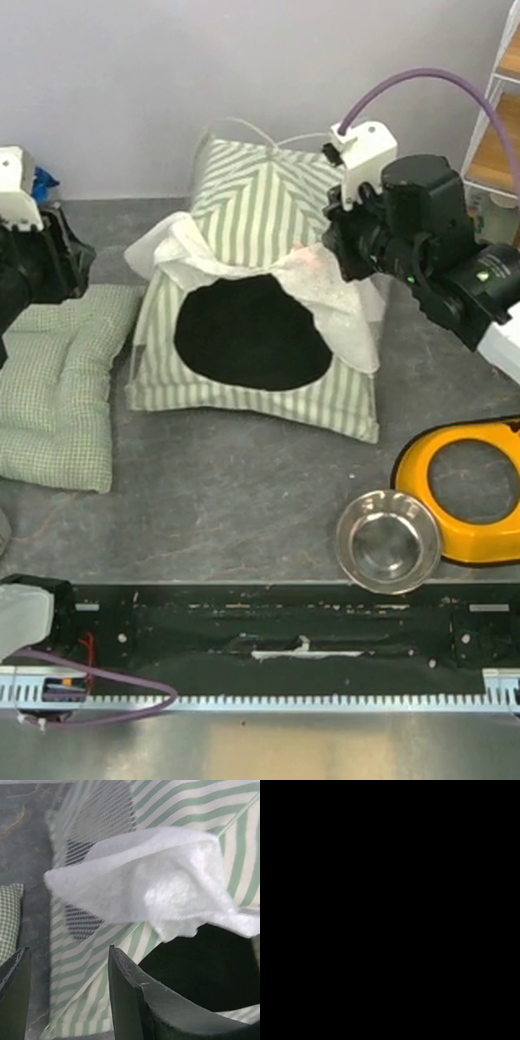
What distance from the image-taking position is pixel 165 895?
24.3 cm

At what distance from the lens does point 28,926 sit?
49.1 centimetres

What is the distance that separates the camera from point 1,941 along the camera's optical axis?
1.354ft

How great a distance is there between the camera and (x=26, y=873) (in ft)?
1.722

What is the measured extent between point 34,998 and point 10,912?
131mm

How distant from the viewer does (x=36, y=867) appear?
21.04 inches

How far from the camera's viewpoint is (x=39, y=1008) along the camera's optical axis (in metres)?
0.450

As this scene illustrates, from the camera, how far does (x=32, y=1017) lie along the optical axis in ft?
1.455

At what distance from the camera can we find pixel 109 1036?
0.471 meters

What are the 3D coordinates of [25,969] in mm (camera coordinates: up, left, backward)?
(-23, 41, -120)

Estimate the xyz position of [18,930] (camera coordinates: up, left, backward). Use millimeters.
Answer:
(-30, 164, -450)

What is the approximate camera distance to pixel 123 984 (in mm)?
104

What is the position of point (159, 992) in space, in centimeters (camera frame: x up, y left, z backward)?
(-2.4, -0.8, -9.5)
